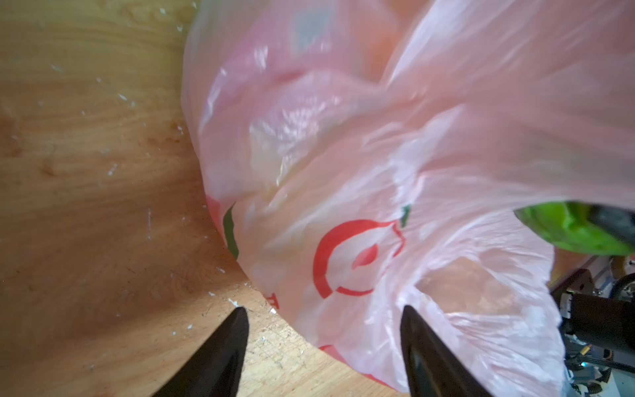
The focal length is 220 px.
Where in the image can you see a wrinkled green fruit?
[577,230]

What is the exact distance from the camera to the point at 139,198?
162mm

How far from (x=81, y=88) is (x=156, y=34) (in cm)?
6.8

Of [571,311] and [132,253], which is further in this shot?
[571,311]

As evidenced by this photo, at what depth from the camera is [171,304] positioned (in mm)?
159

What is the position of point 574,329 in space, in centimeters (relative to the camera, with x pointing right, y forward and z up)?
(36.6, 32.3, -18.9)

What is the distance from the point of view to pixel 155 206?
16.5cm

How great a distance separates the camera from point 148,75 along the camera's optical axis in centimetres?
17.7

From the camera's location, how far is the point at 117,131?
0.536 feet

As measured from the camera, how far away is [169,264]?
0.532 ft

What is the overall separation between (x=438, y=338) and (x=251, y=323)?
14.9cm

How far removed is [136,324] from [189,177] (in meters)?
0.10

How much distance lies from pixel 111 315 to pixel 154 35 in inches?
7.88

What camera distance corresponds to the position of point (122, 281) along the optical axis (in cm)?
15.1

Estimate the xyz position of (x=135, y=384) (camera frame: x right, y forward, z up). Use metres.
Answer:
(-0.122, 0.145, -0.118)

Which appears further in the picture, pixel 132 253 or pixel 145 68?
pixel 145 68

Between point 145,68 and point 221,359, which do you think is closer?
point 221,359

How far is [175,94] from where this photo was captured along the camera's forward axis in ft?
0.60
